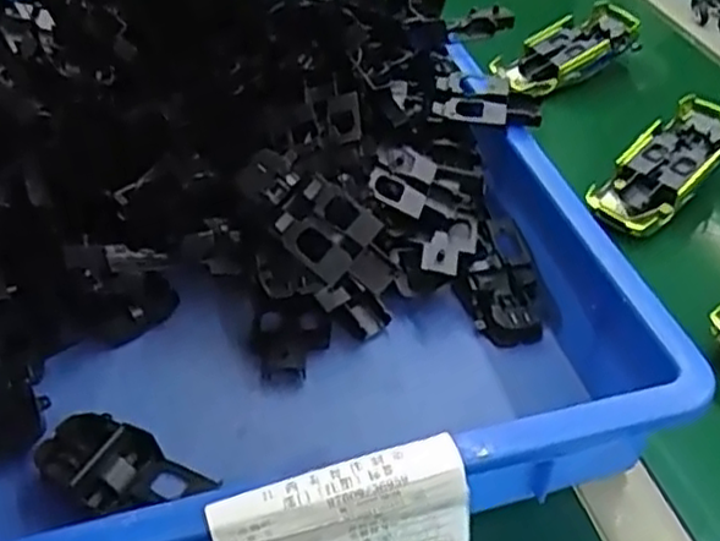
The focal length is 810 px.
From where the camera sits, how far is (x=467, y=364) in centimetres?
46.0

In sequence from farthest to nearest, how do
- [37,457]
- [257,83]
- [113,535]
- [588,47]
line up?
[588,47] > [257,83] > [37,457] > [113,535]

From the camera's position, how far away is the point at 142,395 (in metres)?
0.433

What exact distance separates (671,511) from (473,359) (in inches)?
5.09

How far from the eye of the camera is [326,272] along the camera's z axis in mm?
434

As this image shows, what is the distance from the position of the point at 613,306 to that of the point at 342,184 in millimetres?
158

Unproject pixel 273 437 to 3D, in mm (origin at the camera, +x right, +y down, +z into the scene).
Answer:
(-45, 86, 423)

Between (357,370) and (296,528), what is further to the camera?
(357,370)

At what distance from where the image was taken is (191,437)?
417 millimetres

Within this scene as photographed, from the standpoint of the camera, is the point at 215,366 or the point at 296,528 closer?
the point at 296,528

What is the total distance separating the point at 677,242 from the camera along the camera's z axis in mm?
604

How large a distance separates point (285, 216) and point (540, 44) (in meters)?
0.381

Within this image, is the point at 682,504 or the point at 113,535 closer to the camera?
the point at 113,535

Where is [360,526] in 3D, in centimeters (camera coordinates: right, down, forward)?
(0.0, 10.3, 32.9)

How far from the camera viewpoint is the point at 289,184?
448mm

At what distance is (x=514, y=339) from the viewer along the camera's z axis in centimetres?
46.4

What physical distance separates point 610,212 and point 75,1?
1.207ft

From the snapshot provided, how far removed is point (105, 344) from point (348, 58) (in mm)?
219

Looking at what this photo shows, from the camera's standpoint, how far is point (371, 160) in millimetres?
467

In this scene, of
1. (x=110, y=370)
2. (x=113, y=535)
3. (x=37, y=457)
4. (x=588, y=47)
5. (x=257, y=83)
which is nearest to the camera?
(x=113, y=535)

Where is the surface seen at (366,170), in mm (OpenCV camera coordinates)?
(3, -57, 458)

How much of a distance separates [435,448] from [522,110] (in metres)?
0.249

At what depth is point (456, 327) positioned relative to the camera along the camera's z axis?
1.549 ft
